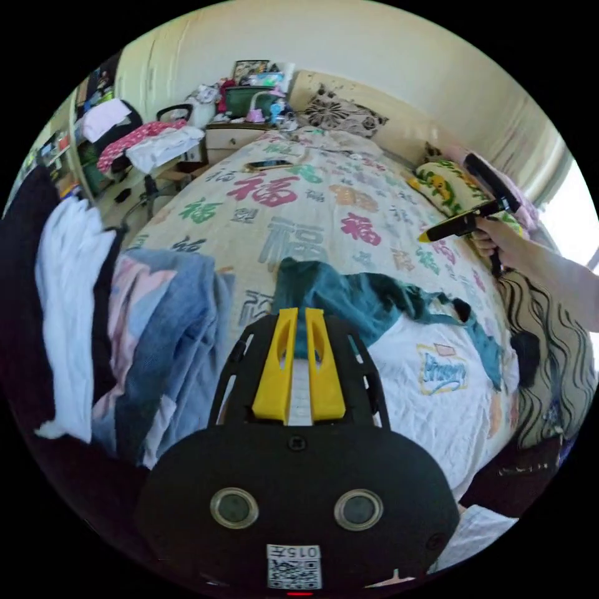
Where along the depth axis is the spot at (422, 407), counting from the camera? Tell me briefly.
About 29.2 cm.
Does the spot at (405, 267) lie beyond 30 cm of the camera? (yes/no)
Yes
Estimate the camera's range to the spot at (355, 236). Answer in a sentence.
The spot at (355, 236) sits about 46.9 cm away.
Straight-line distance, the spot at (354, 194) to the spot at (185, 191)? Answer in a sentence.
My estimate is 64.2 cm.
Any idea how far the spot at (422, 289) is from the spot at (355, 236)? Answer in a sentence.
They're about 24.8 cm apart.
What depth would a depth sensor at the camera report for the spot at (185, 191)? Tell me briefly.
Depth: 46.1 cm.
